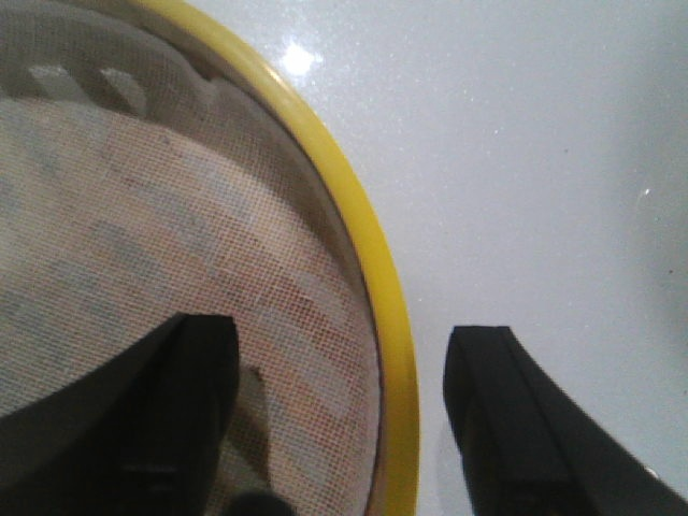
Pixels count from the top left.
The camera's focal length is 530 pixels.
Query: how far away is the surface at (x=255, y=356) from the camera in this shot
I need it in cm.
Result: Roughly 14.3 cm from the viewpoint.
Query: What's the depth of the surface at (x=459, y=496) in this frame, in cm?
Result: Looks like 16.1 cm.
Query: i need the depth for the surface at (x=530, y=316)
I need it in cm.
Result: Depth: 17.0 cm.
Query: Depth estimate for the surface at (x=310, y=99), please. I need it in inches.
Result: The surface at (x=310, y=99) sits about 7.2 in away.
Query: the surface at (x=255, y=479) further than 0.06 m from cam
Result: Yes.
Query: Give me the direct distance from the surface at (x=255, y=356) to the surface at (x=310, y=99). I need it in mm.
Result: That's roughly 90 mm.
